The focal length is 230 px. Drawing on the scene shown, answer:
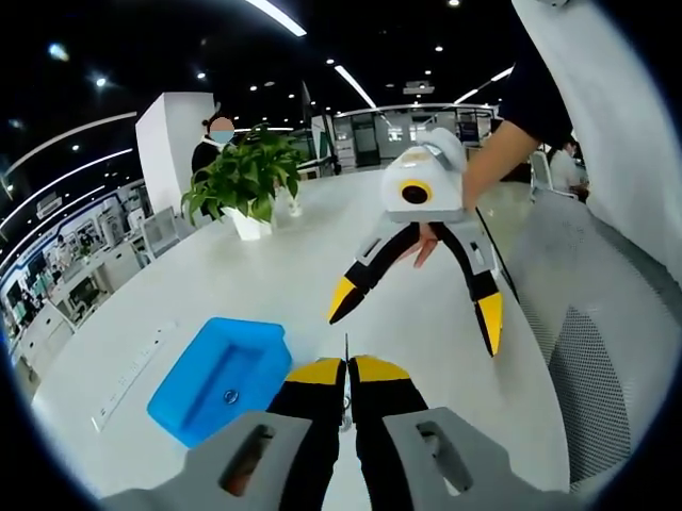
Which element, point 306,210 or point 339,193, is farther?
point 339,193

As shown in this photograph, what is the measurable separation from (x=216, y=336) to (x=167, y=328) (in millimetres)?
187

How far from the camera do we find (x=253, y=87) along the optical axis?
9.807 ft

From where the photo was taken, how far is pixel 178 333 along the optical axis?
308mm

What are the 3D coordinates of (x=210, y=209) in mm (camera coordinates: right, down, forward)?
(-390, -138, 559)

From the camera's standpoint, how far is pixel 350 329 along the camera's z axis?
28.3 centimetres

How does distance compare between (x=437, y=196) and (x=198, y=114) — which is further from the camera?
(x=198, y=114)

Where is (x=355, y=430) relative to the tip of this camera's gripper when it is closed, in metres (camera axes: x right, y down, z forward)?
(0.006, 0.100, 0.044)

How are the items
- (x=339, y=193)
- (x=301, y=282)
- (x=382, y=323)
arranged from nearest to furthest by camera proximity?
(x=382, y=323) → (x=301, y=282) → (x=339, y=193)

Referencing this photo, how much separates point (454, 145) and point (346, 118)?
628.9cm

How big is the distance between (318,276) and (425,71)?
5.24 meters

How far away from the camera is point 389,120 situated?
5127 mm

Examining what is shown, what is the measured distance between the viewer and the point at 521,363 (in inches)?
6.66

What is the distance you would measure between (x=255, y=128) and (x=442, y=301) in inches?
24.83

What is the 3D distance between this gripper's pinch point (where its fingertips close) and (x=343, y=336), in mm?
163

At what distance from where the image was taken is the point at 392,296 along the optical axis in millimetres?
326

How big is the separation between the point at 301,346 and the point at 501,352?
0.24 metres

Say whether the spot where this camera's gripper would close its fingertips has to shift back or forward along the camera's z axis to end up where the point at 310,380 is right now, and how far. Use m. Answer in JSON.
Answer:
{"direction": "back", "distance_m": 0.033}

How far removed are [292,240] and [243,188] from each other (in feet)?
0.64

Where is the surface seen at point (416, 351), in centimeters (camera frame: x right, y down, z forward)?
(8.0, 10.8, 23.0)

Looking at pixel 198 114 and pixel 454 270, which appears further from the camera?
pixel 198 114

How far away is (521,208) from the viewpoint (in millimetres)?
2573

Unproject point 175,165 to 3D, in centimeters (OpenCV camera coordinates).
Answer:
(-222.3, -119.5, 214.2)

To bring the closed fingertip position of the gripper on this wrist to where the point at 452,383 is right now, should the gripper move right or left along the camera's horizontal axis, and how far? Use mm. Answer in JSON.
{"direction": "right", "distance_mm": 104}

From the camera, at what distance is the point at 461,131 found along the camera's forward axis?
4619 mm

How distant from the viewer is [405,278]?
0.36 meters

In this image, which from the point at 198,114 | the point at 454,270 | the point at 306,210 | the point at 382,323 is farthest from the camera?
the point at 198,114
